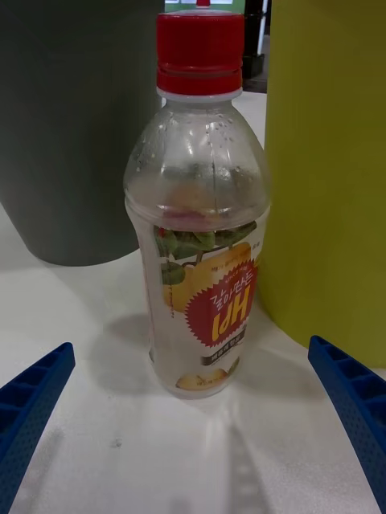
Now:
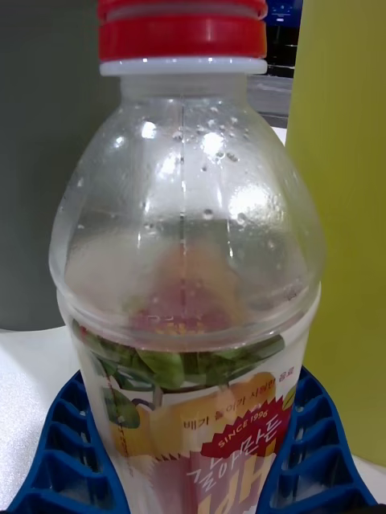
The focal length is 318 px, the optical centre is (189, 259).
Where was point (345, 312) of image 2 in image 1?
[302, 233]
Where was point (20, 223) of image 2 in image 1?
[70, 177]
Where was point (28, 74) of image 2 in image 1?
[77, 64]
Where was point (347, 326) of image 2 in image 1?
[305, 244]
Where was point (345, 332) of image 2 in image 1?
[304, 249]
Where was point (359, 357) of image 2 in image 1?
[314, 268]
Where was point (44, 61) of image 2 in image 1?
[88, 54]
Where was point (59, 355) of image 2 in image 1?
[99, 283]
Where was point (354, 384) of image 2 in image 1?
[313, 291]
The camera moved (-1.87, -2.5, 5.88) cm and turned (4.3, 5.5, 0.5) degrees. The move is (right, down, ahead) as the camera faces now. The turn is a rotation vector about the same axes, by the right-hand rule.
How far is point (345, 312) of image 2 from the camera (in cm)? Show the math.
Same point in image 1: (302, 233)
Lens distortion: small
With the camera's turn undone = (302, 233) rotated by (-4.3, -5.5, -0.5) degrees = (268, 257)
Disparity in x = 268 - 345 = -77 px
Pixels from centre = 268 - 189 = 79 px
Depth = (focal length * move right - pixels from centre * move ahead) / disparity = (318 * (-1.87) - 79 * 5.88) / (-77) = (-594.66 - 464.52) / (-77) = -1059.18 / (-77) = 13.8 cm
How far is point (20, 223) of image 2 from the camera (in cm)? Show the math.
Same point in image 1: (70, 177)
Lens distortion: small
With the camera's turn undone = (70, 177) rotated by (-4.3, -5.5, -0.5) degrees = (35, 200)
Disparity in y = 200 - 223 = -23 px
Pixels from centre = 200 - 259 = -59 px
Depth = (focal length * move down - pixels from centre * move ahead) / disparity = (318 * (-2.5) - (-59) * 5.88) / (-23) = (-795 - (-346.92)) / (-23) = -448.08 / (-23) = 19.5 cm
